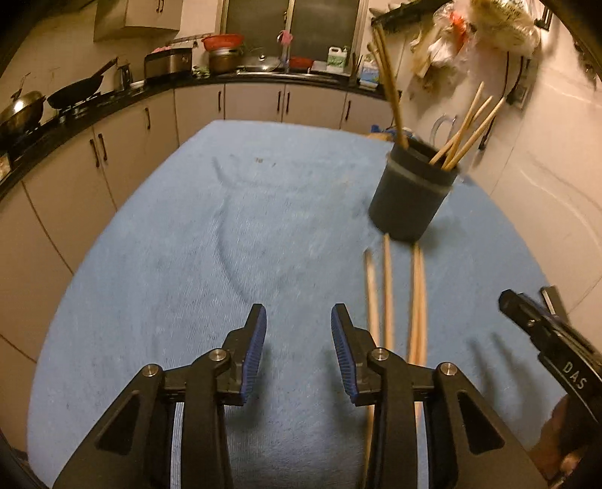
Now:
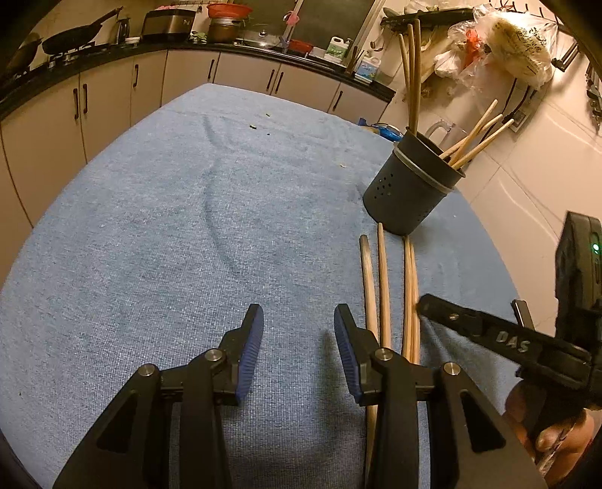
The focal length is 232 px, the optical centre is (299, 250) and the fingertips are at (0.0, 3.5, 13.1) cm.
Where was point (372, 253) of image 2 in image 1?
[377, 266]
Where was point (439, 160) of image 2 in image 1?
[431, 162]
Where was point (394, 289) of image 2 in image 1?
[399, 298]
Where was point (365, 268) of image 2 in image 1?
[368, 281]
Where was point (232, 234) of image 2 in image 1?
[242, 265]
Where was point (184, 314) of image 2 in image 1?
[204, 336]
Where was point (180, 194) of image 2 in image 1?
[196, 235]
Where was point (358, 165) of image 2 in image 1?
[363, 180]
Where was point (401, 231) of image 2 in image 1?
[408, 239]
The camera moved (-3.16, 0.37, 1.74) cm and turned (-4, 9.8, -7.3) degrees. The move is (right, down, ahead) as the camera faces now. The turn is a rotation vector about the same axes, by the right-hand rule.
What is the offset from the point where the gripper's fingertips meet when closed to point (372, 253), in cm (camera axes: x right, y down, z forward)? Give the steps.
In image 1: (377, 266)
Lens distortion: small
Corrected for the turn = (377, 266) rotated by (4, -9.8, 7.3) degrees = (333, 256)
Parallax in x = 333 − 372 = -39 px
Pixels from centre = 333 − 299 = 34 px
Depth = (focal length × move right − pixels from centre × move ahead) ÷ parallax = (232 × (-3.16) − 34 × 1.74) ÷ (-39) = (-733.12 − 59.16) ÷ (-39) = -792.28 ÷ (-39) = 20.3 cm
Right of the camera ≈ 6.6 cm
Down from the camera ≈ 0.3 cm
From the fingertips = (right, down, depth) − fingertips = (6.6, 0.3, 20.3) − (0.0, 3.5, 13.1) = (6.6, -3.2, 7.2) cm
If I closed now, would that point be between the fingertips? no
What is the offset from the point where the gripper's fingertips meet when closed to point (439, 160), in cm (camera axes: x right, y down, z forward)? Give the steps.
In image 1: (431, 162)
Lens distortion: too large to triangulate
Depth by eye ≈ 17.1 cm
Right of the camera ≈ 12.7 cm
Down from the camera ≈ -8.2 cm
From the fingertips = (right, down, depth) − fingertips = (12.7, -8.2, 17.1) − (0.0, 3.5, 13.1) = (12.7, -11.7, 4.0) cm
If I closed now, would that point be between the fingertips? no
